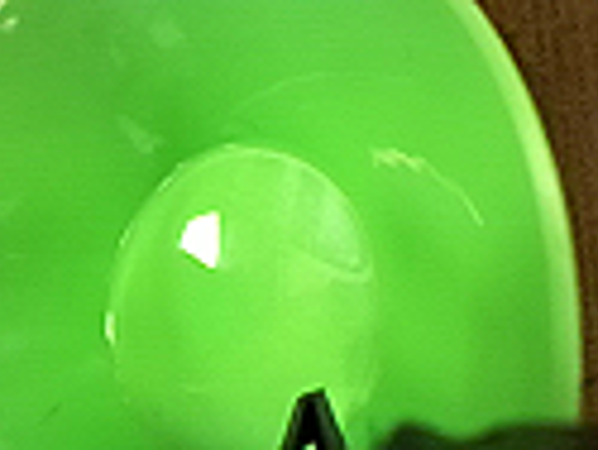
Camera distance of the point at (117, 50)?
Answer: Around 17.0 cm.
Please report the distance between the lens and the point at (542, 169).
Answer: Around 7.0 cm.
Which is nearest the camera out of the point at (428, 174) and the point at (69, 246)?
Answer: The point at (428, 174).
